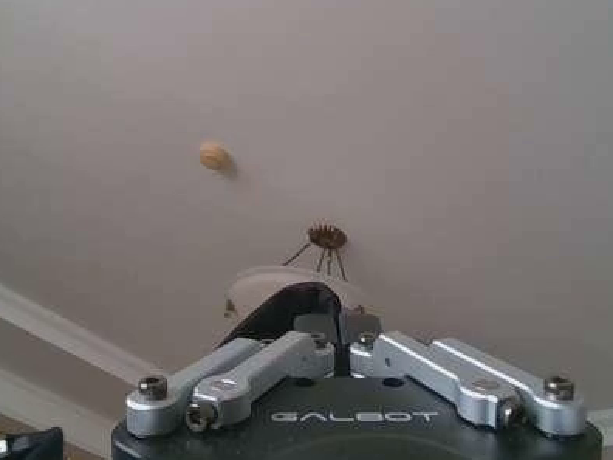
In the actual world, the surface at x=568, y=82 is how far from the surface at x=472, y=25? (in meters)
0.24
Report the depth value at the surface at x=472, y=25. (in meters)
1.22
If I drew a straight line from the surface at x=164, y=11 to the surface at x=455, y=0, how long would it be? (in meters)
0.66
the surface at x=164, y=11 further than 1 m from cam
yes
